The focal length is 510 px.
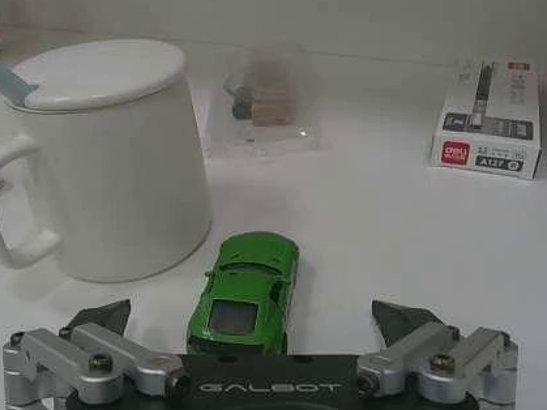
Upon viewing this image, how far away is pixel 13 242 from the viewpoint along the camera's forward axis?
10.77 inches

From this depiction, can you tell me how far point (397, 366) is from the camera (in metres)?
0.130

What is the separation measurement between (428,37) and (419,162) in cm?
19.0

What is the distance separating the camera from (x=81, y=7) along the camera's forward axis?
0.625 m

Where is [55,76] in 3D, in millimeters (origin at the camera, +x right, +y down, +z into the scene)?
(-96, -57, 215)

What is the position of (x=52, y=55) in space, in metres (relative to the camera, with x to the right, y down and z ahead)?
(-0.109, -0.074, 0.241)

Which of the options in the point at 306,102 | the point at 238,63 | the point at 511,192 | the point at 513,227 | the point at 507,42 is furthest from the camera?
the point at 238,63

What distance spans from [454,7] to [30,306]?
1.337ft

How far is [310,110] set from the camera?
0.387m

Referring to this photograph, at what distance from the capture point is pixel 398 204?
0.966 ft

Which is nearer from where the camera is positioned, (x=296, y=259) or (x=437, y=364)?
(x=437, y=364)

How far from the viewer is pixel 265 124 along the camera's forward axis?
0.363 meters

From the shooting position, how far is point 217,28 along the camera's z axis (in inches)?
21.92

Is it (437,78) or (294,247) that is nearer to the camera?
(294,247)

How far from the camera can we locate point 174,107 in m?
0.222

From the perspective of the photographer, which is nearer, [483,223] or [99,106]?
[99,106]

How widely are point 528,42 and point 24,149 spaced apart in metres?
0.407

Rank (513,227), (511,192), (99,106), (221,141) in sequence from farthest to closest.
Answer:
(221,141)
(511,192)
(513,227)
(99,106)

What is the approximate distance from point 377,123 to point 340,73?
109 mm

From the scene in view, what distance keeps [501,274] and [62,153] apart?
0.205m

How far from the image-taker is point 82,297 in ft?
0.778

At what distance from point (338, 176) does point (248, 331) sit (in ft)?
0.501

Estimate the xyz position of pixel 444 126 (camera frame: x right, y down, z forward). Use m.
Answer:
(0.105, -0.049, 0.324)
